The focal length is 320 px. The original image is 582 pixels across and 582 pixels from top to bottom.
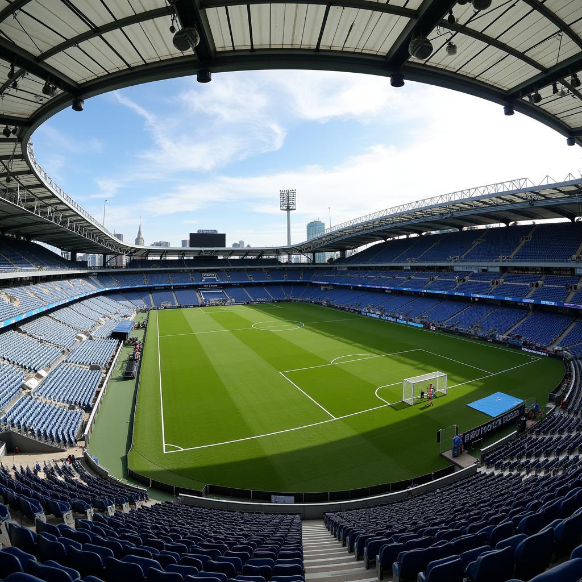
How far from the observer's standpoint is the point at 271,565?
202 inches

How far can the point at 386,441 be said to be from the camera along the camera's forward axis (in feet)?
54.0

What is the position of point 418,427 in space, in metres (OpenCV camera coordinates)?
(7.03, 7.50, 17.83)

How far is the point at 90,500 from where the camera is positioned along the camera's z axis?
910cm

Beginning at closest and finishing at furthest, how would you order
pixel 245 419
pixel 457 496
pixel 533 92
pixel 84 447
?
pixel 533 92
pixel 457 496
pixel 84 447
pixel 245 419

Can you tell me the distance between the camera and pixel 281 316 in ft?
175

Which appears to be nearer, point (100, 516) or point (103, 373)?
point (100, 516)

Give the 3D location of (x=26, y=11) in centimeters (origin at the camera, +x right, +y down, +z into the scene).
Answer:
(-518, -548, 633)

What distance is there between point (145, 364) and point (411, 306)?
3725 centimetres

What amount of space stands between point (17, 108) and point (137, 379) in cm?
1970

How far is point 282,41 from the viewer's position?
664 cm

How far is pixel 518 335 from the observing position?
3269cm

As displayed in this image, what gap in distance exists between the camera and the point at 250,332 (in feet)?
140

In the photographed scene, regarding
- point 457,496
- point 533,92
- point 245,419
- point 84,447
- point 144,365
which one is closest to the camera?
point 533,92

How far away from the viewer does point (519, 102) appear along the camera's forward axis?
880 cm

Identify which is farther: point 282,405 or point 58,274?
point 58,274

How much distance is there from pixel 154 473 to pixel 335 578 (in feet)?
36.8

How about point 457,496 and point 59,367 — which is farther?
point 59,367

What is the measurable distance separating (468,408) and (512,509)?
601 inches

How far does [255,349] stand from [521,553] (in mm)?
31522

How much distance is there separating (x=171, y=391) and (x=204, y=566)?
65.6 feet

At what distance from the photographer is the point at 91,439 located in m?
17.0

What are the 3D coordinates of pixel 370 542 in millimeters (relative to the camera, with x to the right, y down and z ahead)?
(1510, 4755, 6117)
